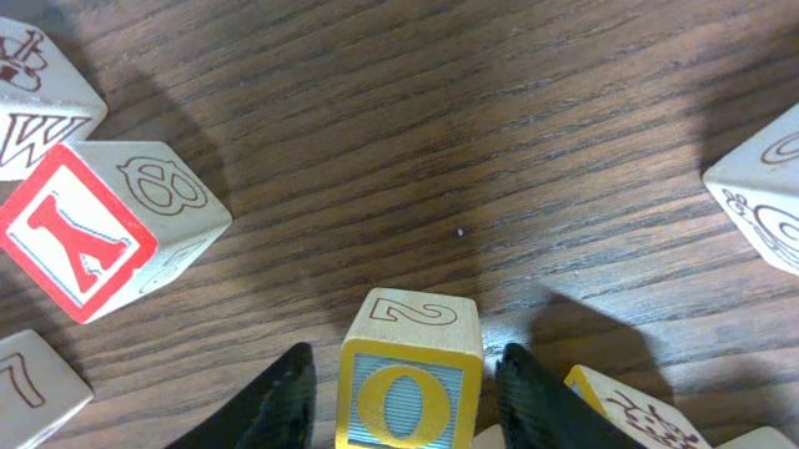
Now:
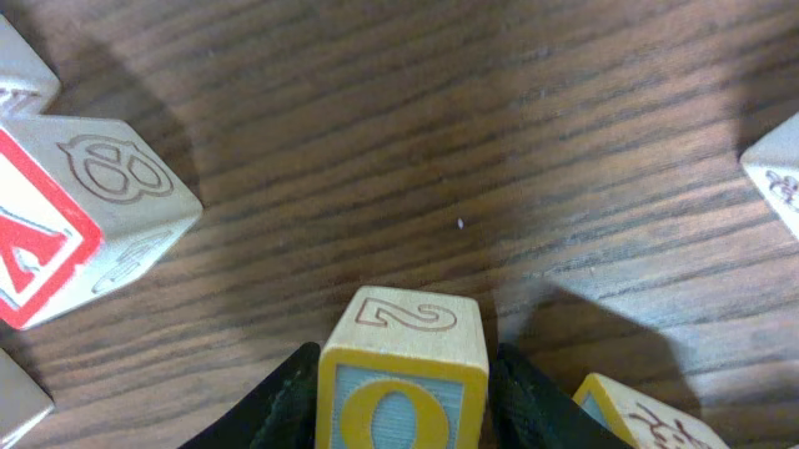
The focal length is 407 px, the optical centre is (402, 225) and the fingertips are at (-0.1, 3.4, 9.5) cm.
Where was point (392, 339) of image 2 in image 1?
[401, 332]
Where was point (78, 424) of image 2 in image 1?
[115, 412]
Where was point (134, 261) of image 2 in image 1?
[174, 265]
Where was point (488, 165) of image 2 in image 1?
[485, 181]
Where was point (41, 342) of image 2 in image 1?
[84, 337]
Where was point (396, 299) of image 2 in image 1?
[404, 299]
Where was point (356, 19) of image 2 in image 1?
[369, 54]
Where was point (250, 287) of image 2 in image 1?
[272, 288]
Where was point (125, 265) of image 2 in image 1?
[168, 269]
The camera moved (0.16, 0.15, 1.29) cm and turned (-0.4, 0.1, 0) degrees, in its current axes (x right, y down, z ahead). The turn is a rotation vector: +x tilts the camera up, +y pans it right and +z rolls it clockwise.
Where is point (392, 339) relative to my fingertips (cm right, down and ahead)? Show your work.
In image 1: (401, 332)
Lens distortion: small
Corrected for the turn = (401, 332) rotated by (0.4, -0.1, 0) degrees = (400, 329)
Parallax in y = 329 - 339 = -10 px
Pixels from centre = 329 - 225 = 104 px
Depth = (focal length * move down - pixels from centre * move ahead) / parallax = (407 * 0.15 - 104 * 1.29) / (-10) = (61.05 - 134.16) / (-10) = -73.11 / (-10) = 7.3 cm
Right of the camera = (x - centre x) * depth / focal length = (392 - 402) * 7.3 / 407 = -0.2 cm
Down from the camera = (y - centre y) * depth / focal length = (339 - 225) * 7.3 / 407 = 2.0 cm
From the fingertips = (right, down, depth) - fingertips = (-0.2, 2.0, 7.3) - (-0.1, 3.4, 9.5) = (-0.1, -1.4, -2.2) cm
Between the fingers? no
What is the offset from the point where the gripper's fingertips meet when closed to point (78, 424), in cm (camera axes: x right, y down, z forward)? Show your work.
In image 1: (115, 412)
Lens distortion: small
Corrected for the turn = (115, 412) rotated by (0.4, -0.1, 0) degrees = (115, 409)
Parallax in x = 115 - 78 = 37 px
Pixels from centre = 115 - 402 = -287 px
Depth = (focal length * move right - pixels from centre * move ahead) / parallax = (407 * 0.16 - (-287) * 1.29) / 37 = (65.12 - (-370.23)) / 37 = 435.35 / 37 = 11.8 cm
Right of the camera ≈ -9.5 cm
Down from the camera ≈ 5.9 cm
From the fingertips = (right, down, depth) - fingertips = (-9.5, 5.9, 11.8) - (-0.1, 3.4, 9.5) = (-9.4, 2.5, 2.3) cm
Between the fingers? no
